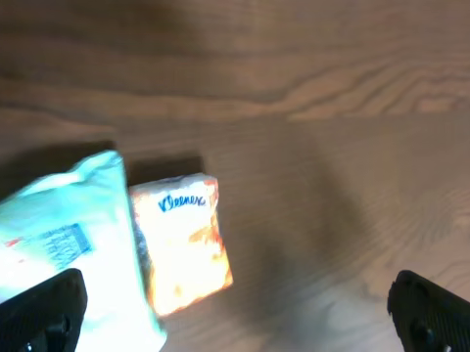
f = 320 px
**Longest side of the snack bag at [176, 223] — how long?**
7.4 cm.

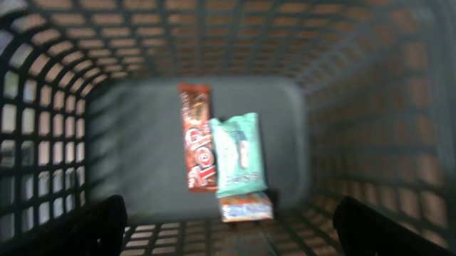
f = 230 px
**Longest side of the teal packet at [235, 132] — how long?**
12.6 cm.

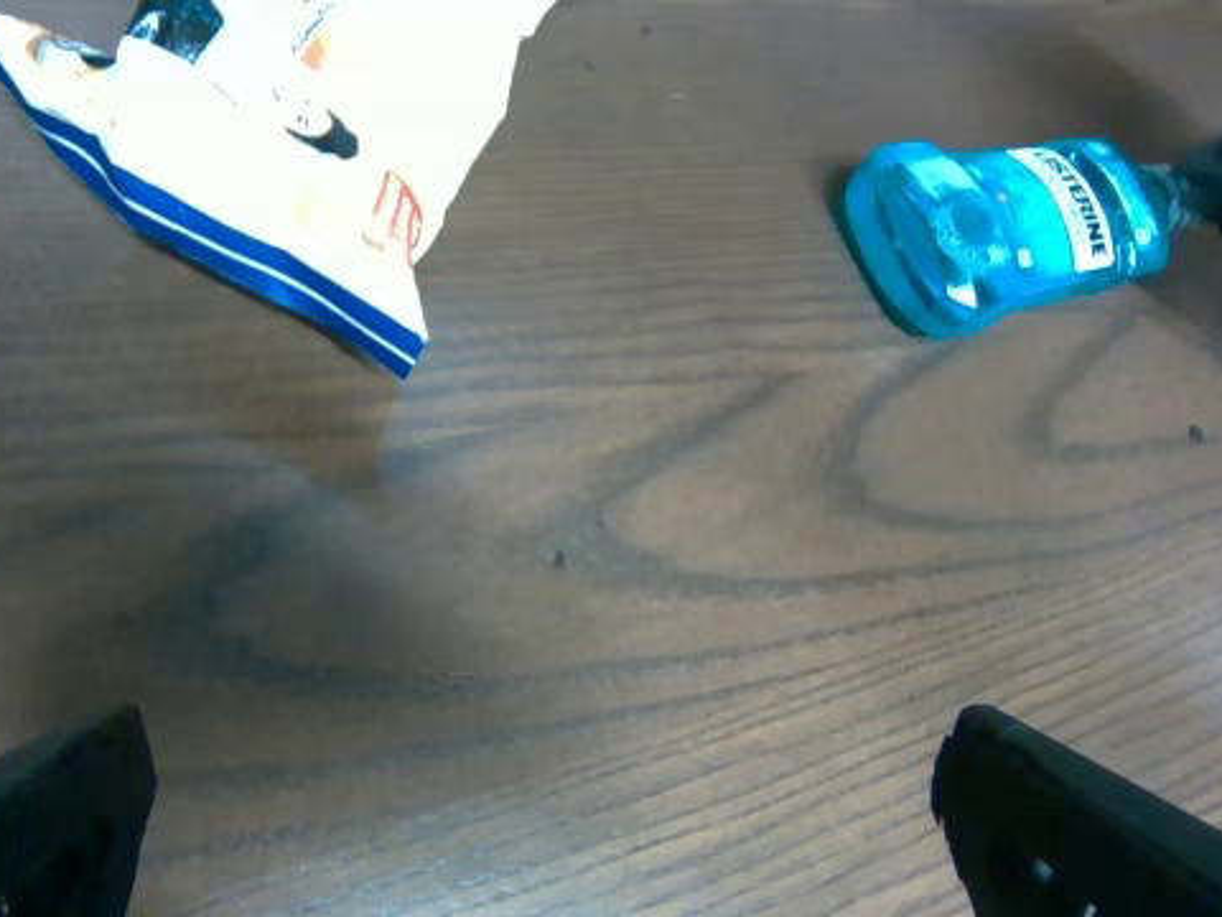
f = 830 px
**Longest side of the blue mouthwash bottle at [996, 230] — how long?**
12.3 cm.

